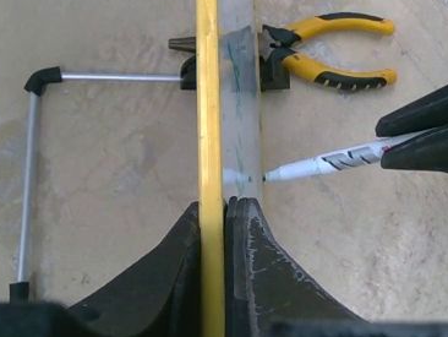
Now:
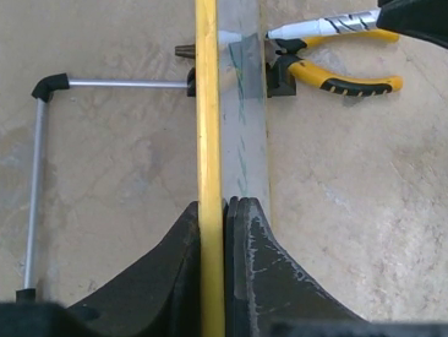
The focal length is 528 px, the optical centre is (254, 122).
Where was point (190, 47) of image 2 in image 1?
[184, 40]
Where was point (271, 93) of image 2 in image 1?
[264, 87]
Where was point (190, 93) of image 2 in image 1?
[183, 87]
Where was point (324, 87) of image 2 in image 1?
[318, 80]
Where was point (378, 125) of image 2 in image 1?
[372, 119]
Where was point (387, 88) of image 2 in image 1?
[381, 82]
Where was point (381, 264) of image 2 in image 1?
[373, 257]
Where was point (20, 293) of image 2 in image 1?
[13, 286]
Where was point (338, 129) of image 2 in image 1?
[332, 122]
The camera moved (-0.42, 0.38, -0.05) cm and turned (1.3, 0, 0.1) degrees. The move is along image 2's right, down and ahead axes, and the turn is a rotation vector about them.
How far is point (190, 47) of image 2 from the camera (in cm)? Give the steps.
Match in image 1: (184, 40)
Lens distortion: small
With the camera's turn undone = (184, 40) rotated by (-1.3, 0, -0.1) degrees = (184, 52)
Parallax in x = 184 - 190 = -6 px, too small to triangulate
Depth ≈ 36.9 cm
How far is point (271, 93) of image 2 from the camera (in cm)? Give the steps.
Match in image 1: (264, 87)
Lens distortion: small
With the camera's turn undone = (264, 87) rotated by (-1.3, 0, -0.1) degrees = (264, 99)
Parallax in x = 264 - 271 = -7 px, too small to triangulate
Depth ≈ 36.5 cm
